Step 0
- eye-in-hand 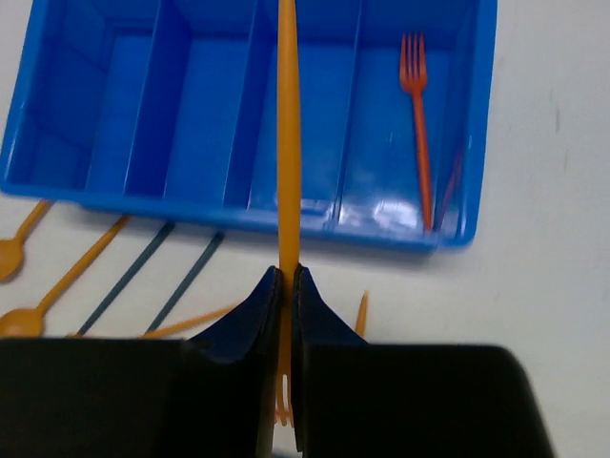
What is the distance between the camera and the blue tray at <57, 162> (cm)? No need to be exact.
Approximately 32 cm.
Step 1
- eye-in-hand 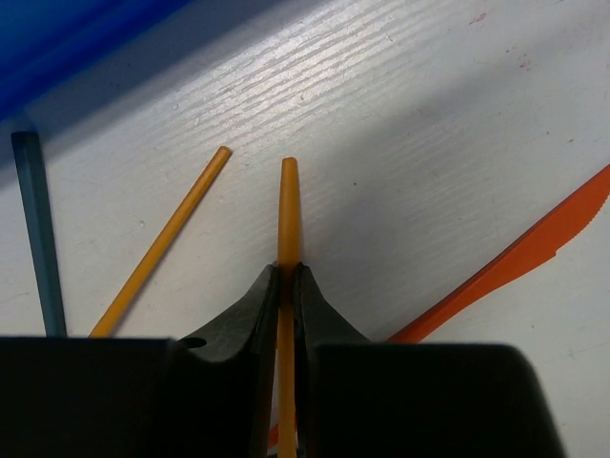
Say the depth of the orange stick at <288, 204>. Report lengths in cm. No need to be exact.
Approximately 14 cm.
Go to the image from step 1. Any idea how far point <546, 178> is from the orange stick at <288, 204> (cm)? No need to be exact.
Approximately 9 cm.
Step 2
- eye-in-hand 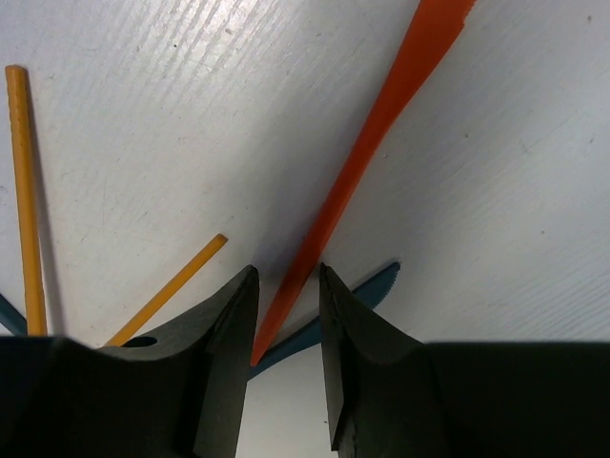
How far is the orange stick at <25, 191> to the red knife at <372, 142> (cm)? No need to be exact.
Approximately 12 cm.
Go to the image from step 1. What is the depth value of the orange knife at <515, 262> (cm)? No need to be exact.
Approximately 14 cm.
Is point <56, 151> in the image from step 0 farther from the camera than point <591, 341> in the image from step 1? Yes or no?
Yes.
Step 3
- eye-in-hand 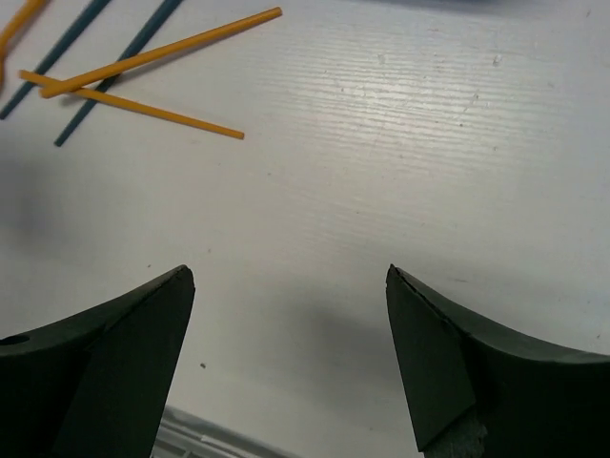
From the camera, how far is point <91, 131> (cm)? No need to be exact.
Approximately 29 cm.
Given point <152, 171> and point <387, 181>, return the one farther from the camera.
Point <152, 171>.
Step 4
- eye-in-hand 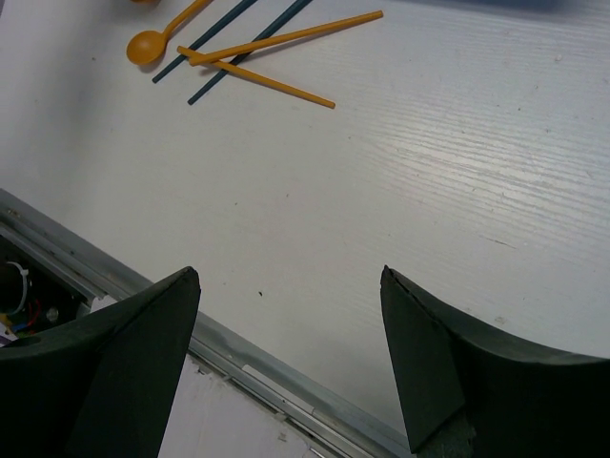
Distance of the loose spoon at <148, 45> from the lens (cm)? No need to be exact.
Approximately 41 cm.
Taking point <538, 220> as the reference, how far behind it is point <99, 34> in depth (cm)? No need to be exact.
Approximately 21 cm.
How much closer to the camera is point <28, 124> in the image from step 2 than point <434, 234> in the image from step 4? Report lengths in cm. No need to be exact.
15 cm.
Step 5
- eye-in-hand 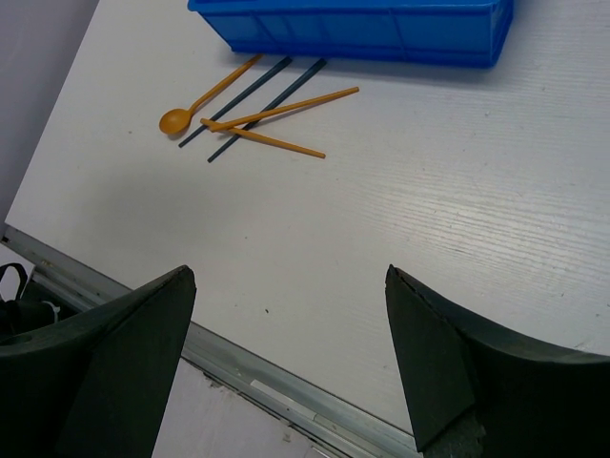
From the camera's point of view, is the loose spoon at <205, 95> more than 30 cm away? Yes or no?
Yes.
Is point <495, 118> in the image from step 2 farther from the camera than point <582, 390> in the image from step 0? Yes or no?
No.
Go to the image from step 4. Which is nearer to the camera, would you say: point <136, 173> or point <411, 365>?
Point <411, 365>.
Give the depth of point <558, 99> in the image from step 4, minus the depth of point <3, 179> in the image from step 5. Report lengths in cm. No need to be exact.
-45 cm.
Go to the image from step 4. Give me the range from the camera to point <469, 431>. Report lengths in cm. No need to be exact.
Approximately 7 cm.
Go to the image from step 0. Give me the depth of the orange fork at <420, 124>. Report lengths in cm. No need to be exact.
Approximately 31 cm.
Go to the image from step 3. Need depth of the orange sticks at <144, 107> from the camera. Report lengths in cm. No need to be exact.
Approximately 27 cm.
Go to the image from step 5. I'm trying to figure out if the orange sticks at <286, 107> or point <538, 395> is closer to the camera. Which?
Point <538, 395>.
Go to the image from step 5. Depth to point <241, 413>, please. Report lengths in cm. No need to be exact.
Approximately 37 cm.
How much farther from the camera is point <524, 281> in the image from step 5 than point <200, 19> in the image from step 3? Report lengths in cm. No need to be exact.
4 cm.
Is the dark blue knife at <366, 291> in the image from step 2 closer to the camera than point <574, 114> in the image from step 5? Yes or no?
Yes.
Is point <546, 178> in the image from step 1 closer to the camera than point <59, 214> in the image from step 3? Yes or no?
Yes.
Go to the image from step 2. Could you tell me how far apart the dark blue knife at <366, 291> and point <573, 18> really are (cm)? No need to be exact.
Approximately 11 cm.
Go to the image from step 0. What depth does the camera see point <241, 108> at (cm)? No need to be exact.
Approximately 29 cm.
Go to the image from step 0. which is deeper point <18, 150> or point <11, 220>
Point <11, 220>.
